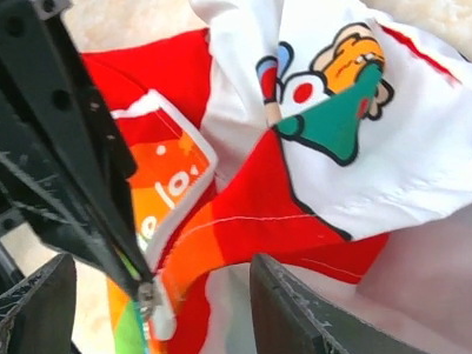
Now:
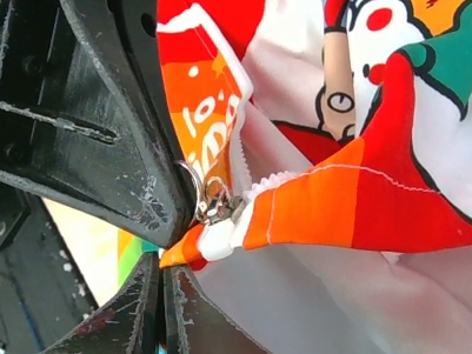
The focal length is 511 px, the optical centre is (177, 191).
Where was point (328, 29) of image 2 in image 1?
[267, 101]
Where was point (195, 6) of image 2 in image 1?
[152, 91]
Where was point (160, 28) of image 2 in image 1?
[121, 114]
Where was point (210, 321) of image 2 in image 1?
on the gripper
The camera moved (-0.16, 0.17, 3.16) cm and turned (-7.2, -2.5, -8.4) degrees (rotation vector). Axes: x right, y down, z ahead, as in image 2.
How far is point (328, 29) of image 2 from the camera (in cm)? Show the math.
Same point in image 1: (267, 101)
Lens distortion: small
With the camera's turn undone = (267, 101) rotated by (7.2, 2.5, 8.4) degrees = (311, 49)
Parallax in y = 49 − 29 = 20 px
Pixels from centre = 49 − 191 = -142 px
Depth = (focal length × move down − pixels from centre × move ahead) ÷ parallax = (511 × 0.17 − (-142) × 3.16) ÷ 20 = (86.87 − (-448.72)) ÷ 20 = 535.59 ÷ 20 = 26.8 cm
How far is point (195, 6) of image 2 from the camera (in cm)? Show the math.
Same point in image 1: (152, 91)
Lens distortion: small
With the camera's turn undone = (152, 91) rotated by (7.2, 2.5, 8.4) degrees = (194, 22)
Parallax in y = 22 − 6 = 16 px
Pixels from centre = 22 − 191 = -169 px
Depth = (focal length × move down − pixels from centre × move ahead) ÷ parallax = (511 × 0.17 − (-169) × 3.16) ÷ 16 = (86.87 − (-534.04)) ÷ 16 = 620.91 ÷ 16 = 38.8 cm
